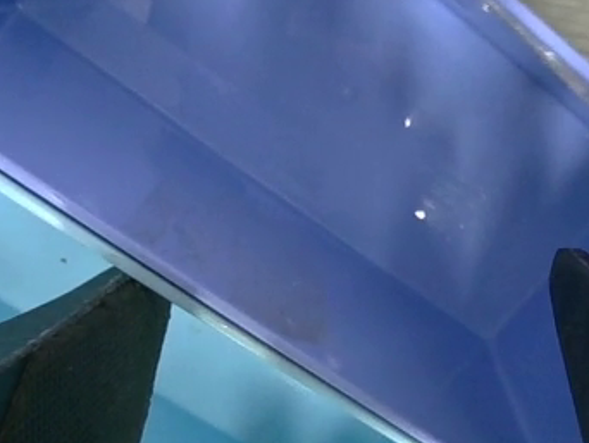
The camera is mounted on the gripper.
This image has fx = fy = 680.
Find the distance between the purple bin at column 347, row 100 and the spot at column 136, row 366. No need to be exact. Write numbers in words.
Answer: Nine centimetres.
Please give distance of the spot at column 107, row 99 from the spot at column 529, row 392. No need to be exact. Write numbers in words.
Answer: Thirteen centimetres.
The spot at column 393, row 252 from the spot at column 138, row 121, distance? No need to be exact. Write numbers in words.
Answer: Eight centimetres.
